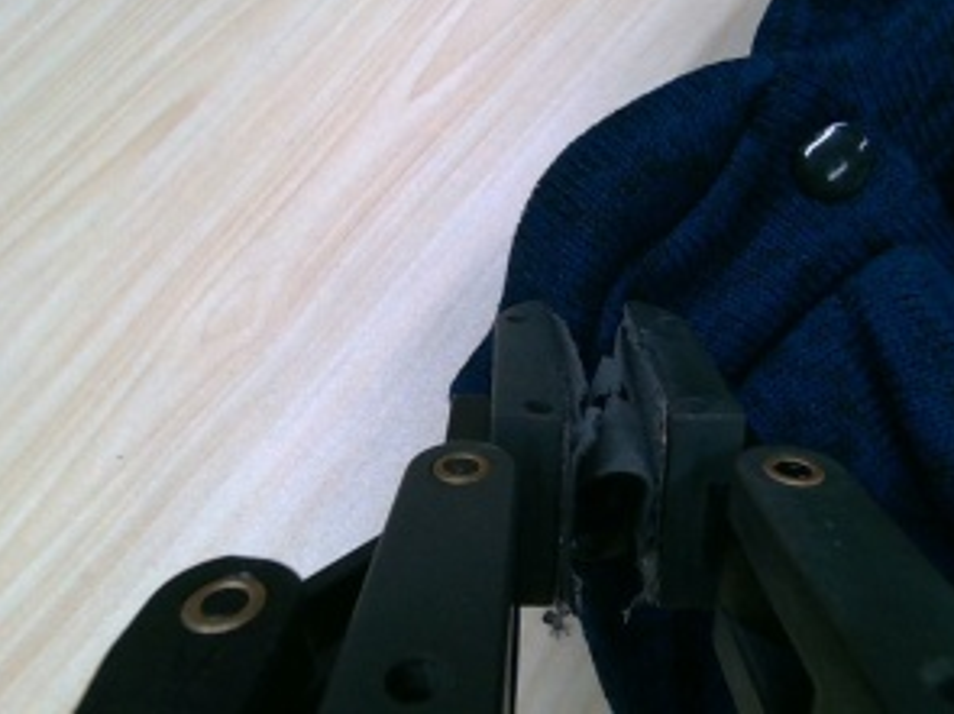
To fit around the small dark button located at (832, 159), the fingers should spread 0.4 inches.
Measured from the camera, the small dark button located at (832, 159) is 3.8 inches away.
